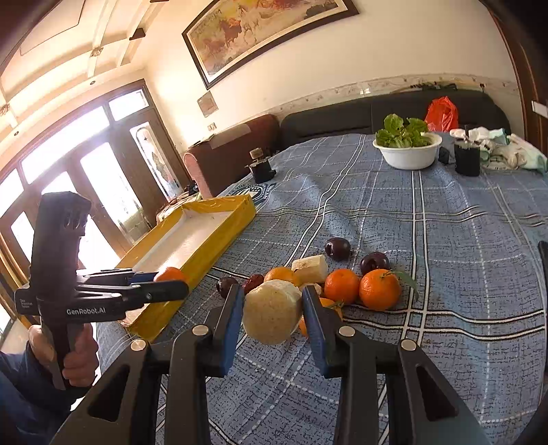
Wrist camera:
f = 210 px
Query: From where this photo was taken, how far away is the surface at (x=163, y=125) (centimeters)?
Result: Looks like 284.3 centimeters.
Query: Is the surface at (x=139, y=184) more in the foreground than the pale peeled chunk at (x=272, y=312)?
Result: No
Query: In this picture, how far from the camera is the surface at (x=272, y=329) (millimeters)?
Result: Estimated at 108 millimeters.
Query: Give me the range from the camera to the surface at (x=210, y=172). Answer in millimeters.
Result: It's about 1442 millimeters away.
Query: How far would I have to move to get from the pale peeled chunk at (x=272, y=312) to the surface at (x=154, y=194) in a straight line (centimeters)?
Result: Around 343.1 centimeters, point to point.
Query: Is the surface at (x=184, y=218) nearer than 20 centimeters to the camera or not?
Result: No
